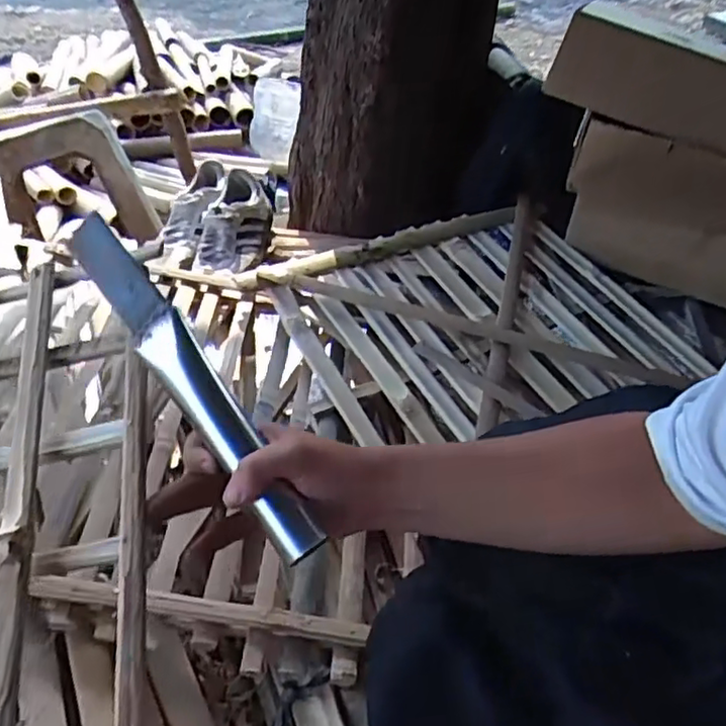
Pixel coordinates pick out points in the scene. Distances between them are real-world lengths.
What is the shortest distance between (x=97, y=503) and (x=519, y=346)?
0.509m

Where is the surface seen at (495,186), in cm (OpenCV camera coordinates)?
(22.9, -30.4, 114.5)

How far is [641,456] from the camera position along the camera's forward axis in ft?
1.435

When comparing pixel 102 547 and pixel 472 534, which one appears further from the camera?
pixel 472 534

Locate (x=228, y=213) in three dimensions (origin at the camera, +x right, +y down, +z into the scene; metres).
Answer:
(-0.211, -0.233, 1.038)

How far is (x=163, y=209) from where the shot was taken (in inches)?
104.69

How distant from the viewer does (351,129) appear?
102.0cm

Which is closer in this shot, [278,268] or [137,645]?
[137,645]

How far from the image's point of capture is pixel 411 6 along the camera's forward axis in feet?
3.301

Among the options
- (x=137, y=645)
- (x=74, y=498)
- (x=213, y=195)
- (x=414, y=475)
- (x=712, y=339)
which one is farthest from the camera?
(x=213, y=195)

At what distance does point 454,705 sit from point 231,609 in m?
0.193

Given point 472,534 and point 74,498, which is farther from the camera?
point 74,498

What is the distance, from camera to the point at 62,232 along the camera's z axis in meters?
2.412

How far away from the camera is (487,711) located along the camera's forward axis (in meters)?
0.469

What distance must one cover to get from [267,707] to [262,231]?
726 millimetres

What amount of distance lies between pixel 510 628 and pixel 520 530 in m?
0.096

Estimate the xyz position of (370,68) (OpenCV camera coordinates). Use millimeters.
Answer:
(11, -437, 986)

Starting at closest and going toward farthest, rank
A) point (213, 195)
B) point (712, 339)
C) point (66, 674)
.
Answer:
point (66, 674), point (712, 339), point (213, 195)

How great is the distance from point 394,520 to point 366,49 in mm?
771

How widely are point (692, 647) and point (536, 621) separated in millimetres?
101

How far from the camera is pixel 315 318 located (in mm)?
861

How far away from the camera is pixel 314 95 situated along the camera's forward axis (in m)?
1.027

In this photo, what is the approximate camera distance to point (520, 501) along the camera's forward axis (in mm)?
434
